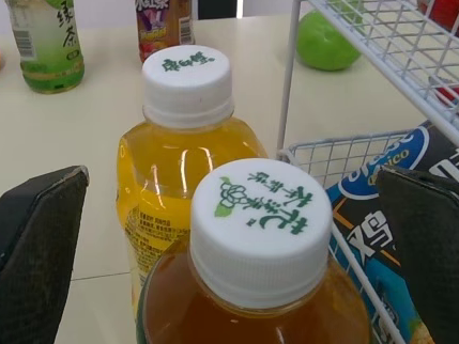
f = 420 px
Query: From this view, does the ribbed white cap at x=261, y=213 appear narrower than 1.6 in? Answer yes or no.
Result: yes
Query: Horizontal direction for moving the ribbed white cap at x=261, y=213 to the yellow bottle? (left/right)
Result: left
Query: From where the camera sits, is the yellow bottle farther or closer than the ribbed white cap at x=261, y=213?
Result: farther
